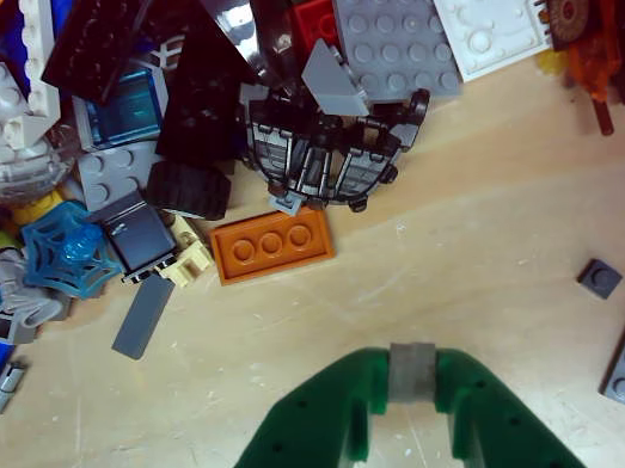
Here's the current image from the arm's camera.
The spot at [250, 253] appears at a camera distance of 147 mm.
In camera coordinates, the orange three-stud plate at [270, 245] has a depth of 146 mm.
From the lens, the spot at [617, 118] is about 140 mm away.
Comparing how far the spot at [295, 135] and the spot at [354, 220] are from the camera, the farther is the spot at [354, 220].
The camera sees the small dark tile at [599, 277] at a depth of 133 mm.
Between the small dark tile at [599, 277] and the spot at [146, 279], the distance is 156 mm.
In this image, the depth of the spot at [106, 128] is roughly 138 mm.
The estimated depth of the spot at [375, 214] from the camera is 148 mm.
